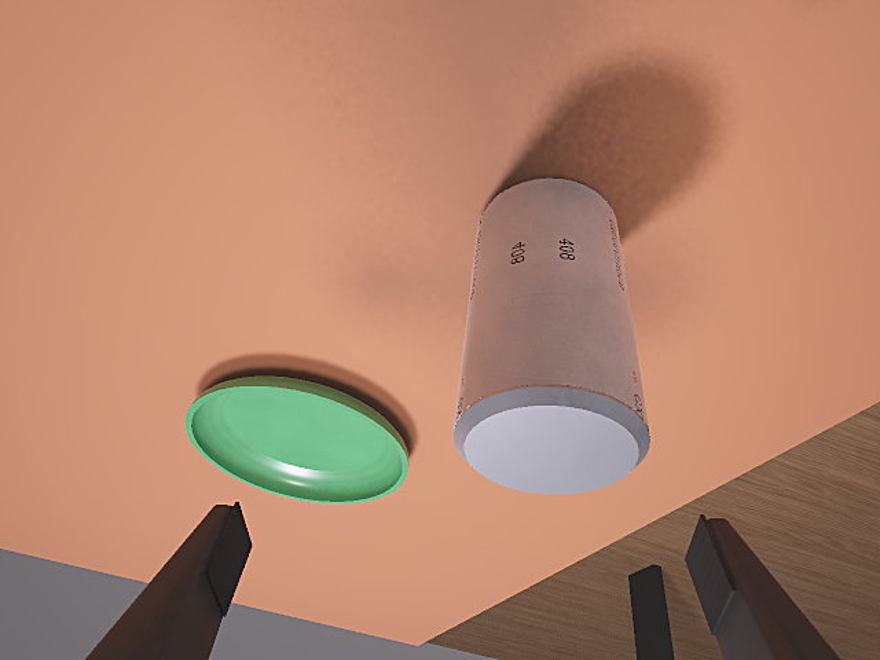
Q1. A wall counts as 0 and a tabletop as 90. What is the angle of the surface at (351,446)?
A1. about 90 deg

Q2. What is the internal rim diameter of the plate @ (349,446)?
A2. about 6.2 inches

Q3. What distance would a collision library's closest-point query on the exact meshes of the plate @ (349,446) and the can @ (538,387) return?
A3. about 5.5 inches

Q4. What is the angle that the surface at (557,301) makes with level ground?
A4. about 90 deg

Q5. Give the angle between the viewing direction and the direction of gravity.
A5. about 48 deg

